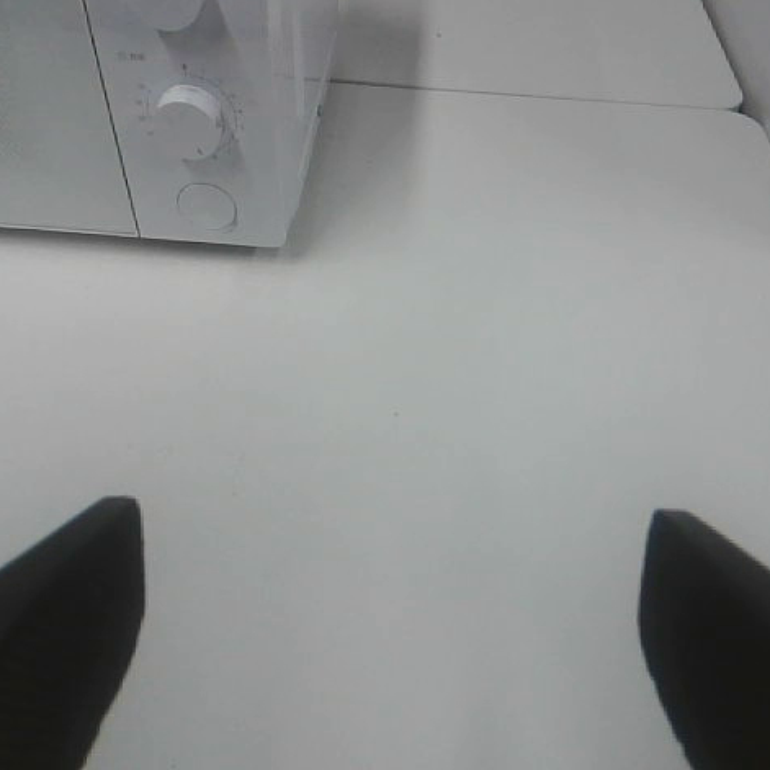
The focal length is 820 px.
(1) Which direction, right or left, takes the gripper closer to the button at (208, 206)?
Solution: left
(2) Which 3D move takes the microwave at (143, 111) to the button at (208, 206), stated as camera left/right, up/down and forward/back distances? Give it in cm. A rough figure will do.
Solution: right: 3 cm, then down: 4 cm, then forward: 4 cm
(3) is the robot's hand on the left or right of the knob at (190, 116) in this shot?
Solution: right
